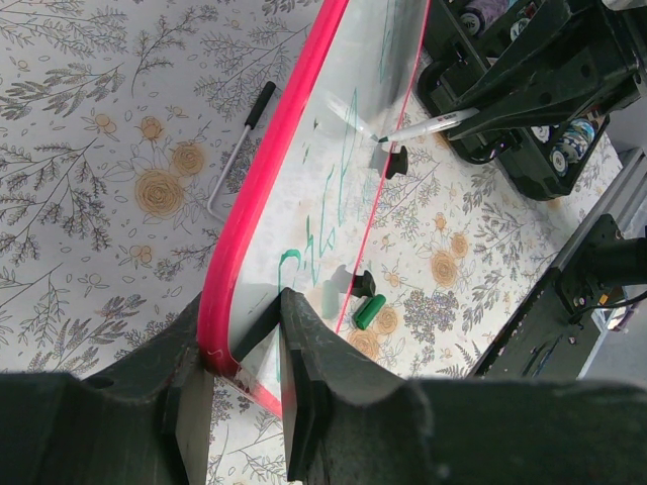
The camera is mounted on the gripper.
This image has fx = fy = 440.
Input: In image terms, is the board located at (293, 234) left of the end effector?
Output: nope
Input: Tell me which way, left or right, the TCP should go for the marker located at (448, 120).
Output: right
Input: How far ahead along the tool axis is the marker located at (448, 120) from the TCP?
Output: 18.9 cm
